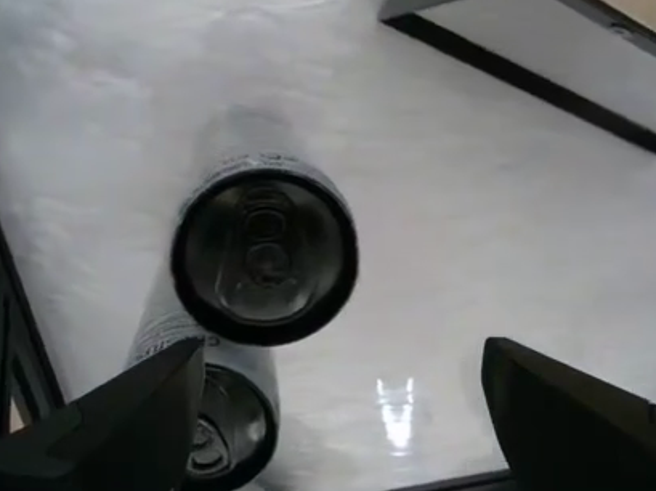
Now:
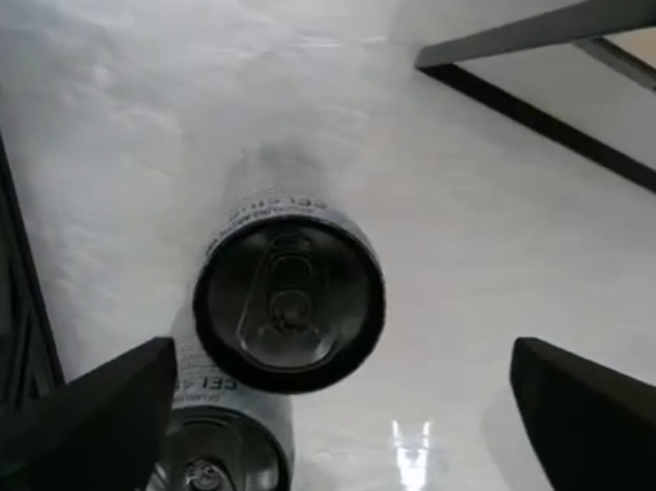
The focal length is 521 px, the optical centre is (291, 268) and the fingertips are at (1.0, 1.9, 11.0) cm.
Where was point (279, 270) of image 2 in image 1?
[253, 224]
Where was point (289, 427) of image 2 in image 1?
[273, 379]
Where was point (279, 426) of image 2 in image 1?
[263, 378]
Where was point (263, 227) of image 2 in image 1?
[234, 182]
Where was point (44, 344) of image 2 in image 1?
[23, 320]
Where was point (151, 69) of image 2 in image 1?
[112, 33]
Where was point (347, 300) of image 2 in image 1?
[321, 251]
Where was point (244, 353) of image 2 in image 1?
[224, 309]
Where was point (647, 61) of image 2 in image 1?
out of view
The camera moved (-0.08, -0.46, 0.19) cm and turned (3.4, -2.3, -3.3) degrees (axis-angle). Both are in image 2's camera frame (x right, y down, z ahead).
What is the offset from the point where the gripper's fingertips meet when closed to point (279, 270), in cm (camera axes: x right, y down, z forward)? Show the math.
In image 1: (253, 224)
Lens distortion: small
Without the rotation = (253, 224) rotated by (-3.4, 2.3, 3.3) degrees = (276, 254)
Disparity in y = 254 - 270 = -16 px
Pixels from centre = 254 - 268 = -14 px
Depth = (focal length · move down - pixels from centre · move ahead) / disparity = (521 · (-0.46) - (-14) · 0.19) / (-16) = (-239.66 - (-2.66)) / (-16) = -237 / (-16) = 14.8 cm
Right of the camera = (x - centre x) · depth / focal length = (279 - 291) · 14.8 / 521 = -0.3 cm
Down from the camera = (y - centre y) · depth / focal length = (270 - 268) · 14.8 / 521 = 0.1 cm
Offset = (right, down, depth) - fingertips = (-0.3, 0.1, 14.8) - (1.0, 1.9, 11.0) = (-1.3, -1.8, 3.8) cm
Between the fingers? no
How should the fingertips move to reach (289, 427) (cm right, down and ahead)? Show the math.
In image 1: (273, 379)
Lens distortion: small
Without the rotation = (273, 379) rotated by (-3.4, 2.3, 3.3) degrees = (286, 411)
Disparity in y = 411 - 427 = -16 px
Pixels from centre = 411 - 268 = 143 px
Depth = (focal length · move down - pixels from centre · move ahead) / disparity = (521 · (-0.46) - 143 · 0.19) / (-16) = (-239.66 - 27.17) / (-16) = -266.83 / (-16) = 16.7 cm
Right of the camera = (x - centre x) · depth / focal length = (289 - 291) · 16.7 / 521 = -0.1 cm
Down from the camera = (y - centre y) · depth / focal length = (427 - 268) · 16.7 / 521 = 5.1 cm
Offset = (right, down, depth) - fingertips = (-0.1, 5.1, 16.7) - (1.0, 1.9, 11.0) = (-1.1, 3.2, 5.7) cm
Between the fingers? no
